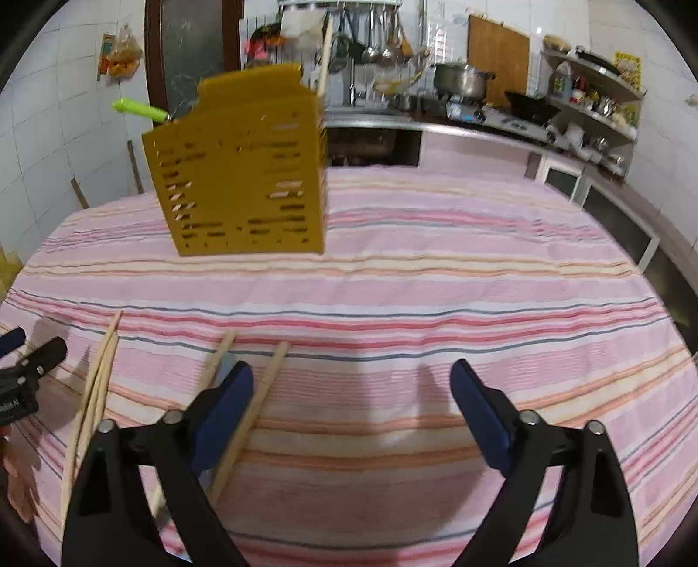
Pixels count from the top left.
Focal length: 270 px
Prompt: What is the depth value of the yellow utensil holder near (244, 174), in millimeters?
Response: That's 180 mm.

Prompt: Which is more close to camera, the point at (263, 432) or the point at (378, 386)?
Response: Looks like the point at (263, 432).

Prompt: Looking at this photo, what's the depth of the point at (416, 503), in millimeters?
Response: Roughly 91 mm.

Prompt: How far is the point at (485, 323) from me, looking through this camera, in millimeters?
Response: The camera is 166 mm from the point at (485, 323).

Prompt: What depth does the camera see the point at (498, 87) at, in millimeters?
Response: The camera is 1045 mm from the point at (498, 87).

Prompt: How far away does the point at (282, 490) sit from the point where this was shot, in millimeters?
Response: 96 mm or so.

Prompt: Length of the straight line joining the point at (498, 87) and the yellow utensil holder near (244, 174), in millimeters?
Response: Best guess: 1657 mm.

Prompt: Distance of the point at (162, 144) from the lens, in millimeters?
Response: I'd estimate 153 mm.

